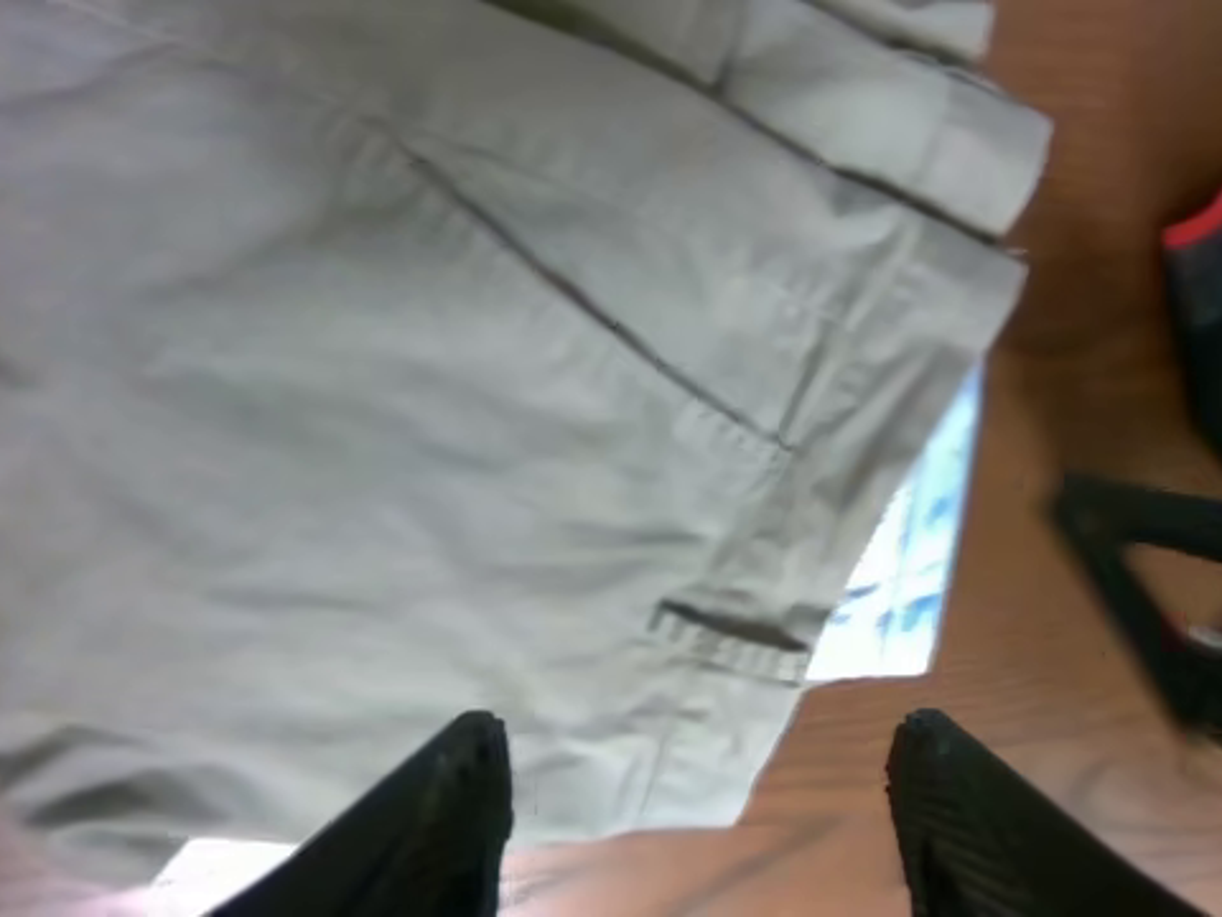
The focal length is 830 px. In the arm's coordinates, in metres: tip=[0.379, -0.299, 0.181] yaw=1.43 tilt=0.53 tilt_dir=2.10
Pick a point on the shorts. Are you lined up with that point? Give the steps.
Shorts: pixel (393, 383)
Going straight down, the gripper lands at: (469, 508)
Gap right in the picture ~ -0.020 m
Gap up in the picture ~ 0.036 m
Picture right, in the arm's axes = (cos(yaw), sin(yaw)) = (cos(1.43), sin(1.43)) = (0.140, 0.990)
Picture up, in the arm's axes = (-sin(yaw), cos(yaw)) = (-0.990, 0.140)
Move = gap right * picture right + gap up * picture up = -0.020 * (0.140, 0.990) + 0.036 * (-0.990, 0.140) = (-0.038, -0.015) m
Goal = tip + move = (0.379, -0.299) + (-0.038, -0.015) = (0.341, -0.314) m
Distance to move = sqrt((-0.038)**2 + (-0.015)**2) = 0.041 m
Lined up (within 0.02 m)? 0.041 >= 0.02, so no
